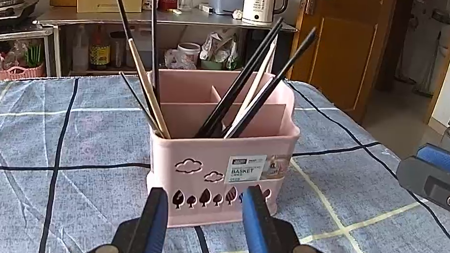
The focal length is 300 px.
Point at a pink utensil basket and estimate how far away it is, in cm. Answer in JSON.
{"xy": [192, 169], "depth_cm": 27.8}
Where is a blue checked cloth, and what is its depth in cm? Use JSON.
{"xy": [35, 179], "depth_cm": 32.9}
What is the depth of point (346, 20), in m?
1.48
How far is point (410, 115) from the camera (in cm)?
249.7
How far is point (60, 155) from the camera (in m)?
0.38
